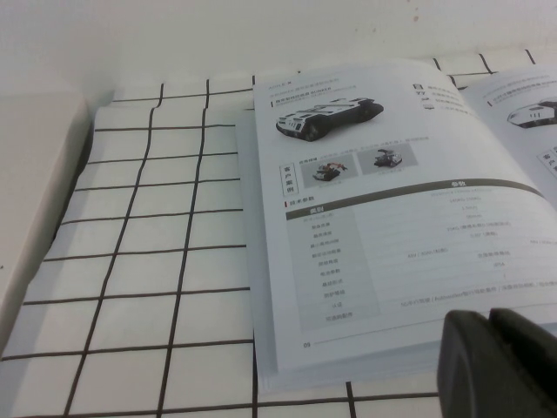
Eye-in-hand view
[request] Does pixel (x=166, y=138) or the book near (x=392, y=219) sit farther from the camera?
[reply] Pixel (x=166, y=138)
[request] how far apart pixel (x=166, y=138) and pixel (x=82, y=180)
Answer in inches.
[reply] 3.5 inches
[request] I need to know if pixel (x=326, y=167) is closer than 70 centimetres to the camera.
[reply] Yes
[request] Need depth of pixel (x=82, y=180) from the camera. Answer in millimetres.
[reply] 468 millimetres
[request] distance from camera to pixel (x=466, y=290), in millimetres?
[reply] 310 millimetres
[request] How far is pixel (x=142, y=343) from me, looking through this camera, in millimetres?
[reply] 330 millimetres
